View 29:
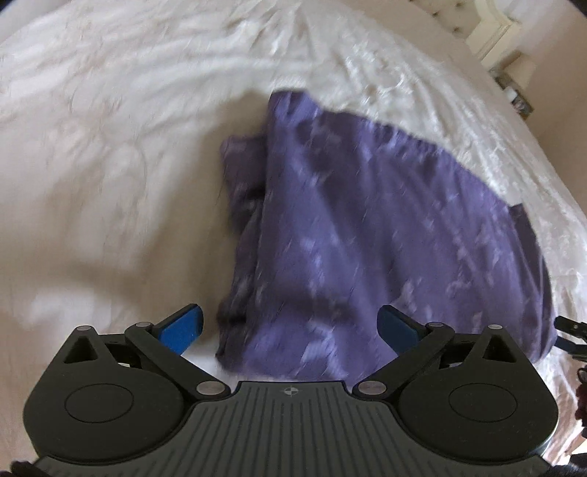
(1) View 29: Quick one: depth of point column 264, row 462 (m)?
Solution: 0.040 m
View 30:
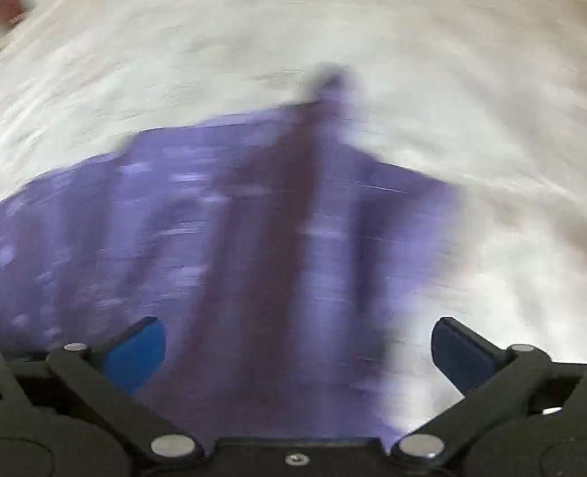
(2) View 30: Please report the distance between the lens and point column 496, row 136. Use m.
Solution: 0.226 m
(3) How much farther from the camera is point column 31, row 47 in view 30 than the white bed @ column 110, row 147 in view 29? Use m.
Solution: 0.607 m
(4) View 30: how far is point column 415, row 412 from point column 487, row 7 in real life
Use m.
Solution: 0.305 m
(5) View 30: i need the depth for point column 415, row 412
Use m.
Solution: 0.175 m
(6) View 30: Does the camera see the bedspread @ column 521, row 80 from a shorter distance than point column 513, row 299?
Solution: no
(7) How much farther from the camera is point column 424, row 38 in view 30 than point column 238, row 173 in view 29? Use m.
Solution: 0.076 m
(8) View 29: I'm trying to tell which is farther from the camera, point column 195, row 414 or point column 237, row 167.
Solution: point column 237, row 167
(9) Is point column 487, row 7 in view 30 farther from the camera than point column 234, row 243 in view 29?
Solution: yes
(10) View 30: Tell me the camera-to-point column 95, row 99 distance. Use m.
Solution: 0.488 m
